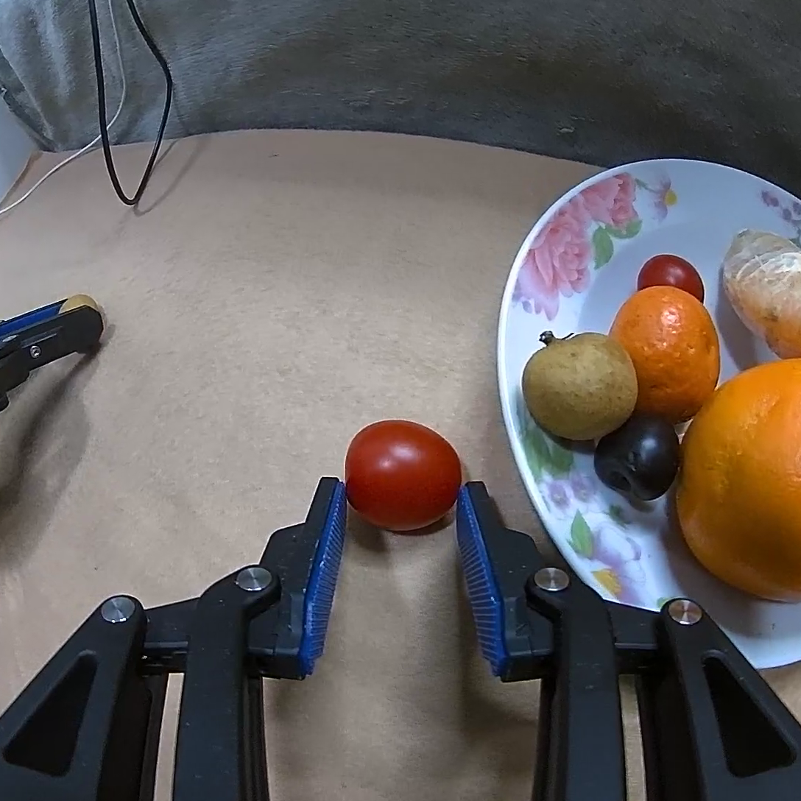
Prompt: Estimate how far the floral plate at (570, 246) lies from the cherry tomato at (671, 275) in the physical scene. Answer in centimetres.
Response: approx. 4 cm

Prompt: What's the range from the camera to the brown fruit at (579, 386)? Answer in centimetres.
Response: approx. 10 cm

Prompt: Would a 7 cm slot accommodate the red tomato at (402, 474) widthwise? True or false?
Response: true

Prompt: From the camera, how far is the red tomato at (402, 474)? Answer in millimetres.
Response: approx. 115 mm

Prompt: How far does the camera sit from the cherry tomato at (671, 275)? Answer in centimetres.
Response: approx. 13 cm

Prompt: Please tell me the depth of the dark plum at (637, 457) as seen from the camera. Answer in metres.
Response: approx. 0.10 m

